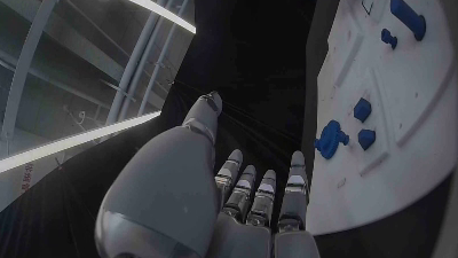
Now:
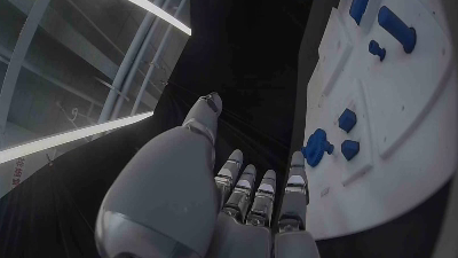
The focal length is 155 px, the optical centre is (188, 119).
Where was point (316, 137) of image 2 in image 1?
[330, 128]
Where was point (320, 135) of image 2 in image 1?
[333, 127]
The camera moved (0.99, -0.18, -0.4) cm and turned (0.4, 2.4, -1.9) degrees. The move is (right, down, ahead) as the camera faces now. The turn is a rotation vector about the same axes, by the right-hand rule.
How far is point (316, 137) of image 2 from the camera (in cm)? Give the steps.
Same point in image 1: (330, 128)
Lens distortion: too large to triangulate
Depth ≈ 17.7 cm
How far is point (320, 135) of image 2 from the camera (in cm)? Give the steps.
Same point in image 1: (333, 127)
Lens distortion: too large to triangulate
Depth ≈ 17.0 cm
